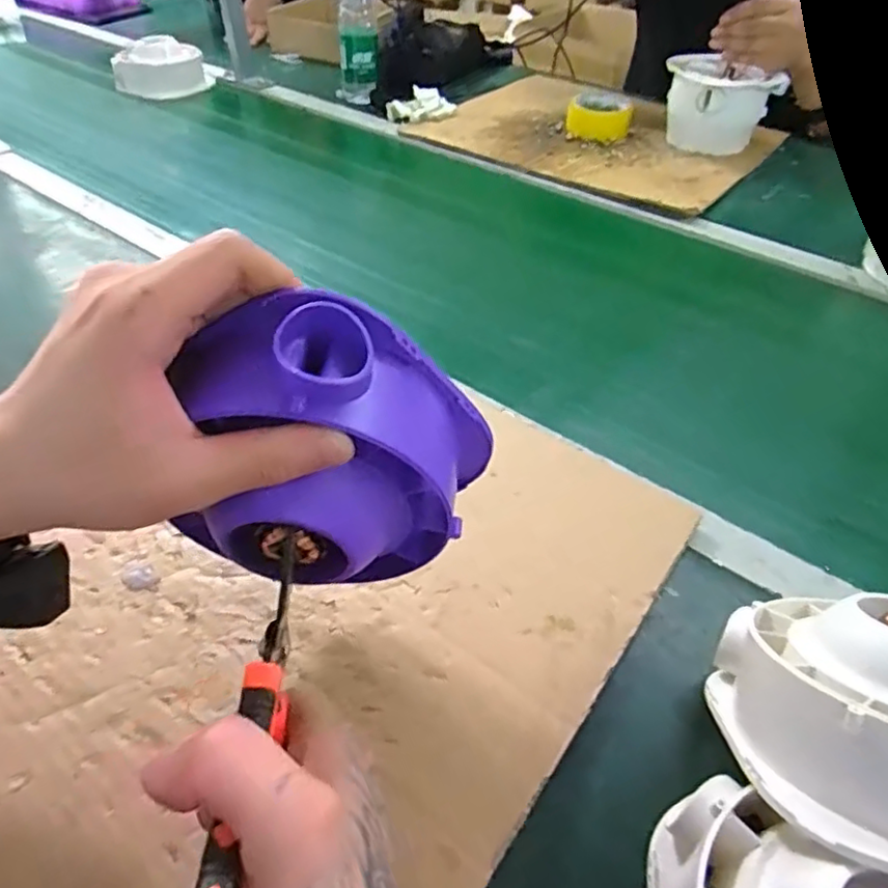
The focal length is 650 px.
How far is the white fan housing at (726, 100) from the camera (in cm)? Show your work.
Endpoints: (670, 84), (790, 84)
True span ≈ 17.7 cm
Span in pixels = 790 - 670 = 120 px
Depth = focal length * true span / span in pixels = 650 * 17.7 / 120 = 95.9 cm
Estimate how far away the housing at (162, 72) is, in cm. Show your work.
Endpoints: (113, 78), (213, 78)
True span ≈ 17.0 cm
Span in pixels = 213 - 113 = 100 px
Depth = focal length * true span / span in pixels = 650 * 17.0 / 100 = 110.5 cm
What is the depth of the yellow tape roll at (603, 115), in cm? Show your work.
Endpoints: (564, 118), (632, 118)
True span ≈ 10.4 cm
Span in pixels = 632 - 564 = 68 px
Depth = focal length * true span / span in pixels = 650 * 10.4 / 68 = 99.4 cm
